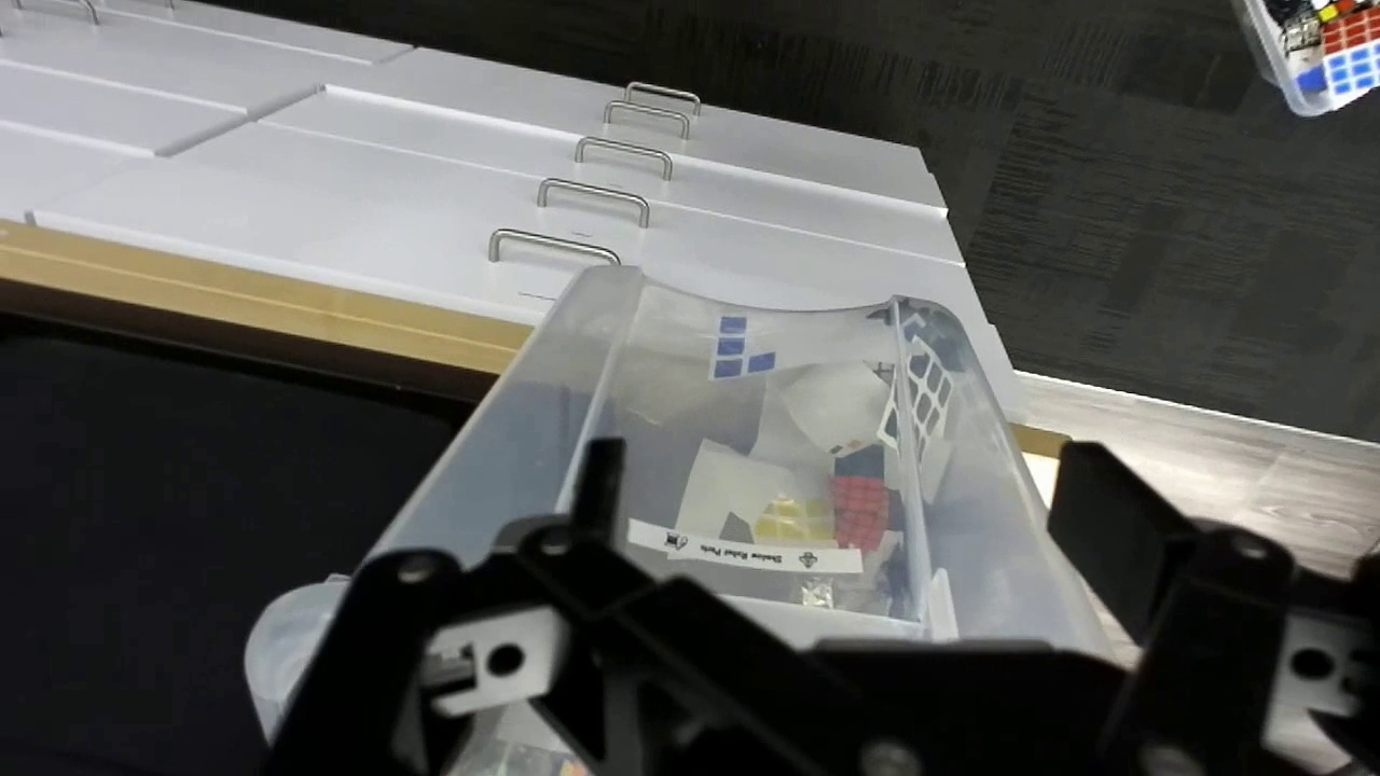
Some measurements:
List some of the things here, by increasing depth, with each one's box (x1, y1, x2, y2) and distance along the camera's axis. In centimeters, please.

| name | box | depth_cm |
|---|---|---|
| white drawer cabinet | [0, 127, 135, 221] | 66.1 |
| white drawer cabinet | [36, 124, 1004, 365] | 68.9 |
| white drawer cabinet | [0, 61, 245, 155] | 78.1 |
| white drawer cabinet | [262, 94, 962, 263] | 90.9 |
| white drawer cabinet | [0, 0, 370, 114] | 96.4 |
| white drawer cabinet | [328, 50, 944, 208] | 107.9 |

